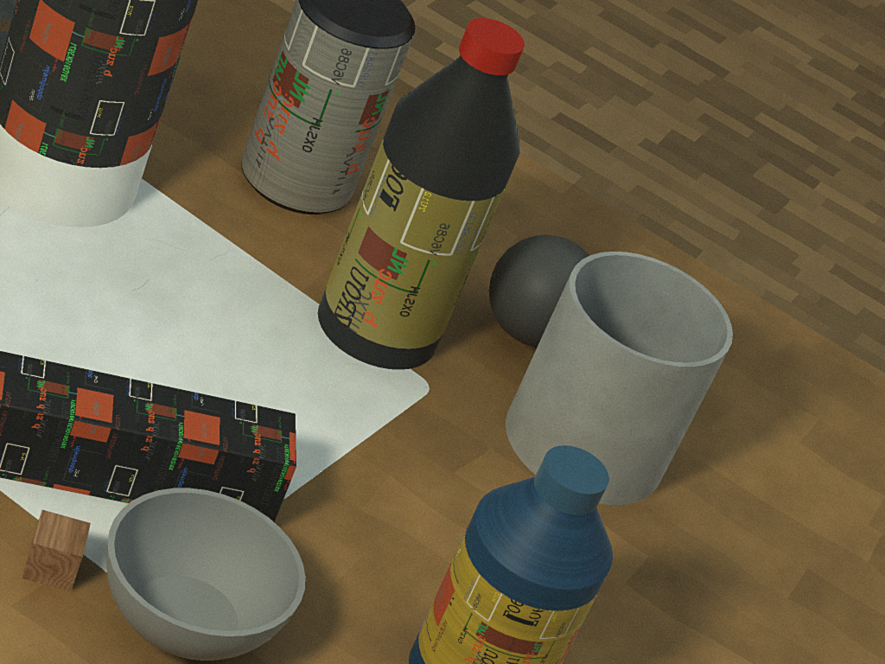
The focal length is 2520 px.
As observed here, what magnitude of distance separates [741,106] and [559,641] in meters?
2.240

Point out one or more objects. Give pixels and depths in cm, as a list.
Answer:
- bottle (523, 570): 108.6 cm
- bowl (202, 573): 115.1 cm

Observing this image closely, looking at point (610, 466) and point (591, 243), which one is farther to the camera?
point (591, 243)

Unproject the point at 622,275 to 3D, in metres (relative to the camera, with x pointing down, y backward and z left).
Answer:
(-0.029, -1.309, -0.094)

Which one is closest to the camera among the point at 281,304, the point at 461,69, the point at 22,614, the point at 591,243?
the point at 22,614

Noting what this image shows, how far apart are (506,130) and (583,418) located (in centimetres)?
15.0

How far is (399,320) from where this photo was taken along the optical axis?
4.272ft

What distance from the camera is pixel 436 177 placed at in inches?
49.14

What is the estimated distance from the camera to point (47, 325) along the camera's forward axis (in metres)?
1.260

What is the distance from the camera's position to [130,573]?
1.130m

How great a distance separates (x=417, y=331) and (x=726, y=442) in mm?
188

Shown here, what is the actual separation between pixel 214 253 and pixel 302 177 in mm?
71

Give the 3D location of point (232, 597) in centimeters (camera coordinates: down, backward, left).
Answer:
(12.1, -114.7, 9.6)

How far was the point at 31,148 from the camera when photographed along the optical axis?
51.13 inches

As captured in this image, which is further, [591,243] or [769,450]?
[591,243]

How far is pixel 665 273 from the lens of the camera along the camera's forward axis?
4.290 ft

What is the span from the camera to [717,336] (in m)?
1.290

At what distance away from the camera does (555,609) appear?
1097 mm
